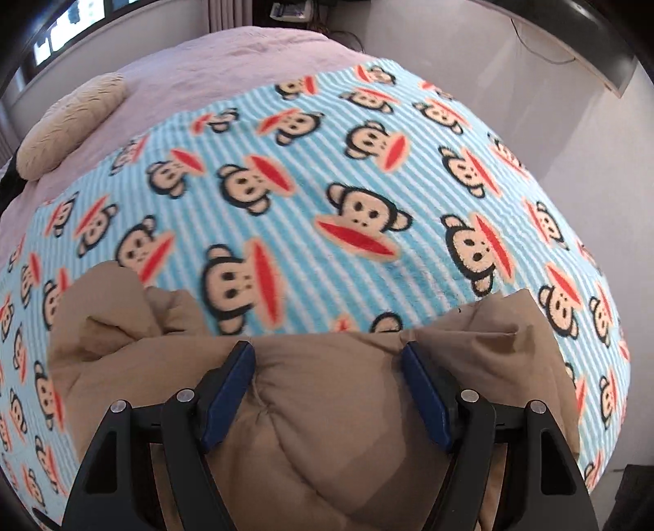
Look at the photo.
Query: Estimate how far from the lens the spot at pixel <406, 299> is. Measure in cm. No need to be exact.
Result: 20cm
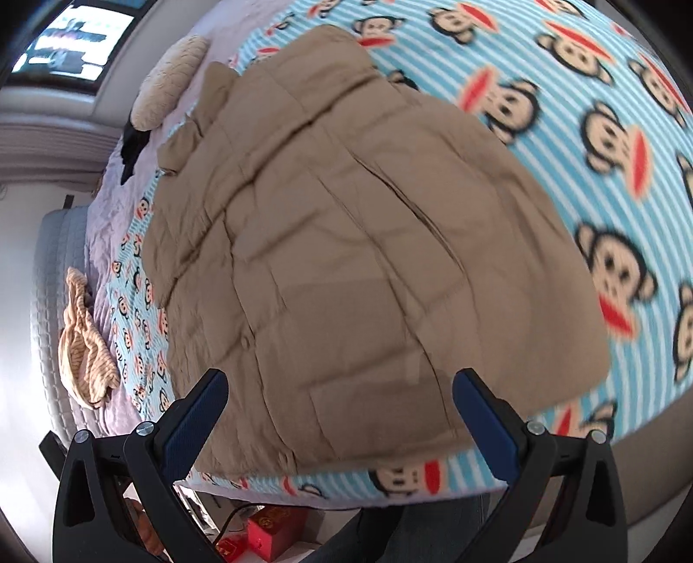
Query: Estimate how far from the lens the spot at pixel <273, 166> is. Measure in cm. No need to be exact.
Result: 25cm
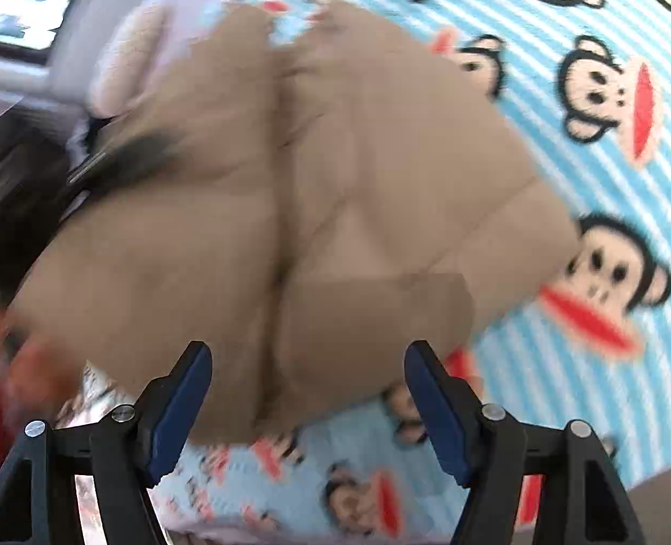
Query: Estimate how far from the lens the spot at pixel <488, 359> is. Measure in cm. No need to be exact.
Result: 15cm
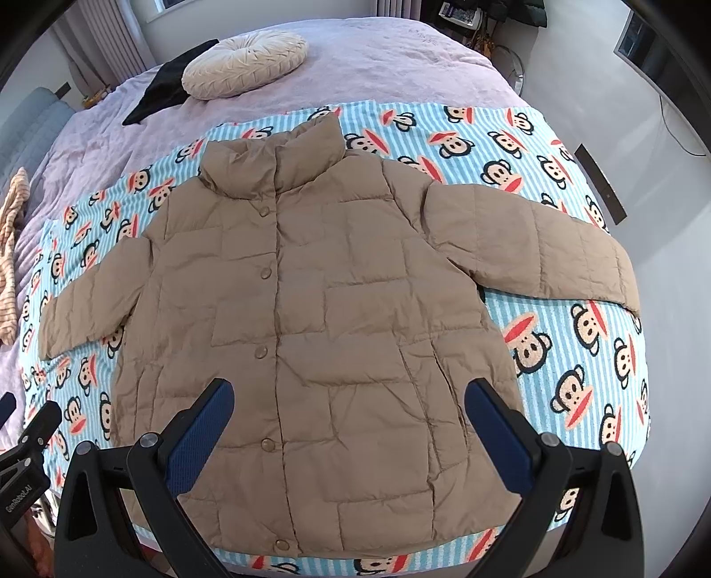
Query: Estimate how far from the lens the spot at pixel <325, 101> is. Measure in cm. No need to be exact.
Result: 46cm
